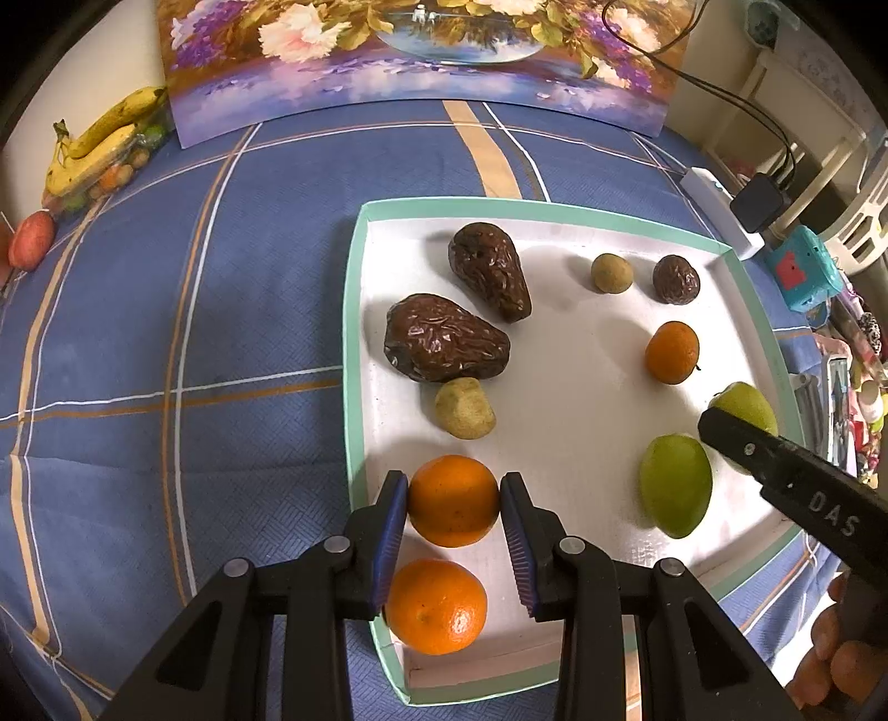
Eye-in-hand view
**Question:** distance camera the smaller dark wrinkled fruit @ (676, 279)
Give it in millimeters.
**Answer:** 168 millimeters

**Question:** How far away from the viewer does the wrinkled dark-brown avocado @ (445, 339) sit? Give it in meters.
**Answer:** 0.132 meters

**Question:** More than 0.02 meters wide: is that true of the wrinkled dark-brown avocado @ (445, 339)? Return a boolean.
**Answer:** true

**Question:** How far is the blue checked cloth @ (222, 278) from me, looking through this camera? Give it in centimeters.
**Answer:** 16.1 centimeters

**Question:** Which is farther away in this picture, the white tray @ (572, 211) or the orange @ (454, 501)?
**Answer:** the white tray

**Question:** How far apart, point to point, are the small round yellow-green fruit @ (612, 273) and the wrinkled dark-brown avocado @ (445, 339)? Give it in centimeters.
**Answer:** 10.9 centimeters

